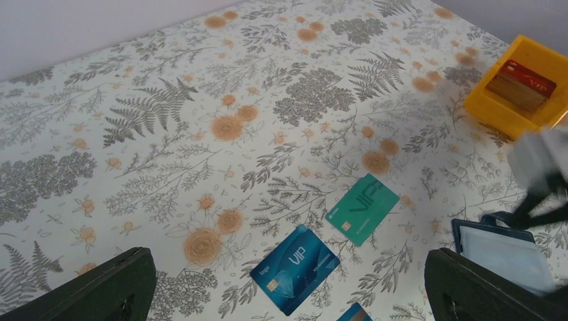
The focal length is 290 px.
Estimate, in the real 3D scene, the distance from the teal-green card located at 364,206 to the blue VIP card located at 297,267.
They're about 4.7in apart.
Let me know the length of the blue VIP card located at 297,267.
Probably 3.3in.
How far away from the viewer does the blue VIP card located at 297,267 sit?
Its depth is about 12.7in.
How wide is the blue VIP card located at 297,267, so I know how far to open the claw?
Roughly 2.4in.
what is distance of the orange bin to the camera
Close to 18.0in.
